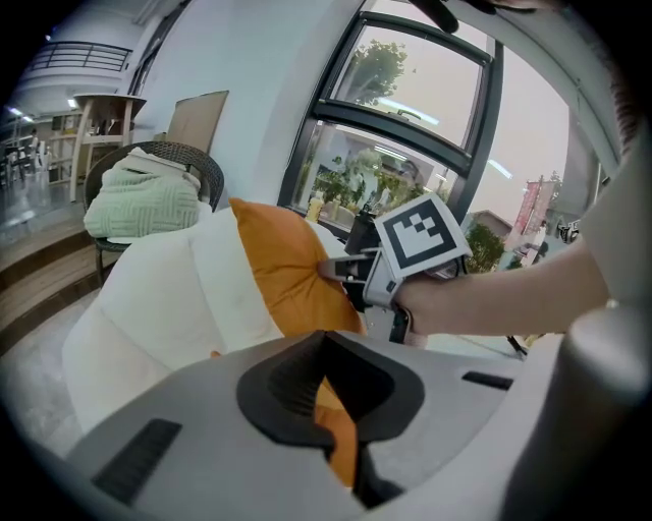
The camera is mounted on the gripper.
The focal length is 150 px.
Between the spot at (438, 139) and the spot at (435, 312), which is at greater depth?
The spot at (438, 139).
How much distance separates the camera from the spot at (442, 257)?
10.2 centimetres.
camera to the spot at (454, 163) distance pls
55.0 centimetres.
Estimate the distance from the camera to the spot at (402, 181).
73.8 centimetres.
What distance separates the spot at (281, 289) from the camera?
21.1 centimetres.
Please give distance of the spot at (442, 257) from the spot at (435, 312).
5.8 centimetres.
